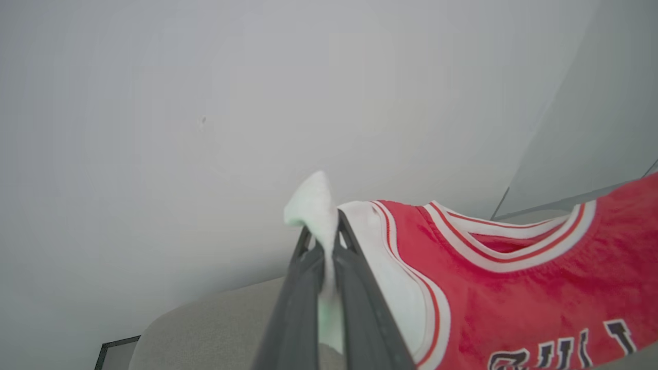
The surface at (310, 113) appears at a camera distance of 42.7 cm.
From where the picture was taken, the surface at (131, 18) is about 29.7 cm away.
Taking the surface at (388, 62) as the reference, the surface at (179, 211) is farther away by 7.0 cm.
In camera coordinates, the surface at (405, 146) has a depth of 52.5 cm.
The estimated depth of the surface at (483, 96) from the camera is 49.9 cm.
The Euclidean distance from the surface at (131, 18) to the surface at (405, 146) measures 48.1 cm.
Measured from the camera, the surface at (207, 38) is 32.8 cm away.
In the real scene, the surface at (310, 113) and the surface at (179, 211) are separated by 31.2 cm, point to point.
